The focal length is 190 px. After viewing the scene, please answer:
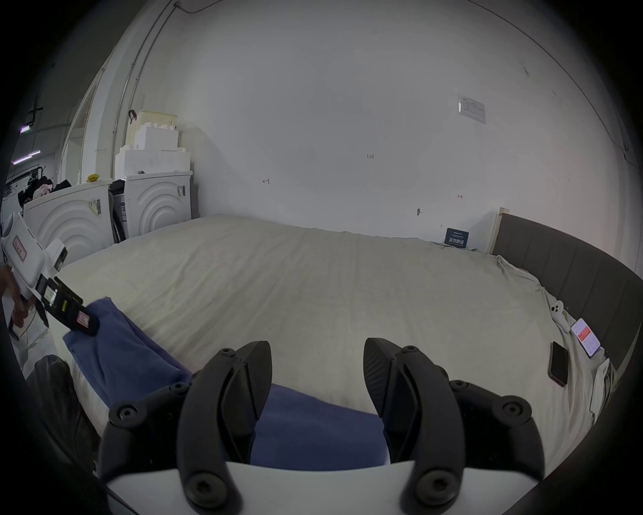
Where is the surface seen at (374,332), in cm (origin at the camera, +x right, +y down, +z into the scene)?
(9.9, 13.9, 32.9)

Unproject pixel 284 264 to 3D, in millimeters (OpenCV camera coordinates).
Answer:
(-113, 18, 565)

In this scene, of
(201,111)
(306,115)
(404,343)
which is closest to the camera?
(404,343)

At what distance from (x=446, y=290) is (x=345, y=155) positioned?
0.901 metres

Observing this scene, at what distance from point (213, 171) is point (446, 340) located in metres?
1.583

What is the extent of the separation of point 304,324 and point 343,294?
0.140 metres

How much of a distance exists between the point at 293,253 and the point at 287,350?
413 millimetres

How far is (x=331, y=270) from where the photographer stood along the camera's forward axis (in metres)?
0.561

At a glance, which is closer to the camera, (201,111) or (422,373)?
(422,373)

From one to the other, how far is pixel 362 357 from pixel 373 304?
0.154 meters

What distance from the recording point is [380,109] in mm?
868

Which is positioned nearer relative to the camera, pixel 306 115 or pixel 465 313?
pixel 465 313

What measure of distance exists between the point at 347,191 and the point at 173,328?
1.058 metres

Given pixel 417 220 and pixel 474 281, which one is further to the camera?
pixel 417 220

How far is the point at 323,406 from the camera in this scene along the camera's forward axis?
7.48 inches

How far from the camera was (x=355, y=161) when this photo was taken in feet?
3.320

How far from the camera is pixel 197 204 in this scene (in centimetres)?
128.8

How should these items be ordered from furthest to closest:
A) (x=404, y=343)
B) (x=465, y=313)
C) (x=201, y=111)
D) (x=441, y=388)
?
1. (x=201, y=111)
2. (x=465, y=313)
3. (x=404, y=343)
4. (x=441, y=388)

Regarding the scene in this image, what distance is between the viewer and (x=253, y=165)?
111.7 cm

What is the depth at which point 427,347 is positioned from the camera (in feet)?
0.953

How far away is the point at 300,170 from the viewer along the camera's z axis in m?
1.084

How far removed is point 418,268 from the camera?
629 mm

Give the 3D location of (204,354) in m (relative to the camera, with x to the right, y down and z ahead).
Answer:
(-0.184, 0.150, 0.237)
